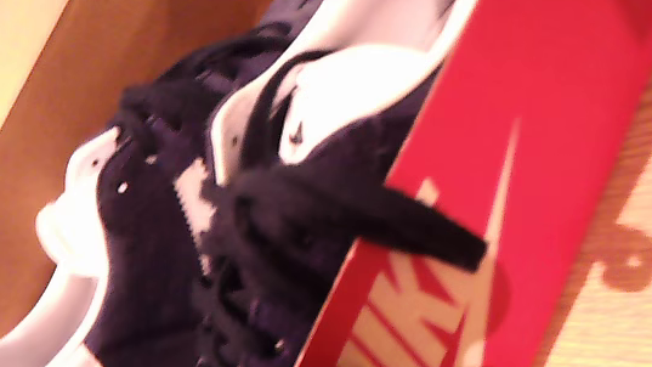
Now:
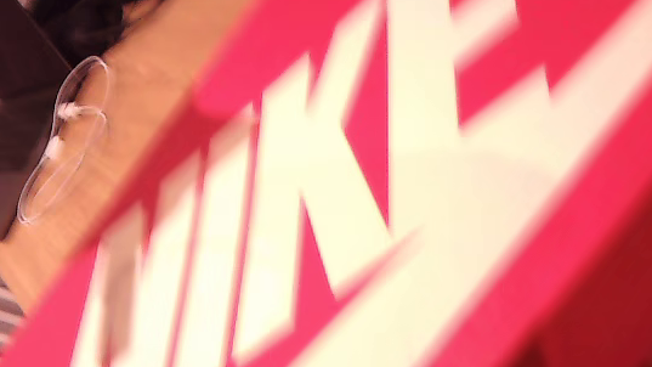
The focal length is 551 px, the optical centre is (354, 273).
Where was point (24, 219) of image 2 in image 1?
out of view
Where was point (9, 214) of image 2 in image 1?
out of view
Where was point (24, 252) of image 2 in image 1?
out of view
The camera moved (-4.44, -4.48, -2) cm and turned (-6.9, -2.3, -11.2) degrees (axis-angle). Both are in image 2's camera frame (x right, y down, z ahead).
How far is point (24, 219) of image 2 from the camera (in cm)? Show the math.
Match in image 1: out of view, so can't triangulate
Estimated depth ≈ 68.1 cm
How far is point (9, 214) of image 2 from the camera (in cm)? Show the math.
Match in image 1: out of view, so can't triangulate
Estimated depth ≈ 69.8 cm
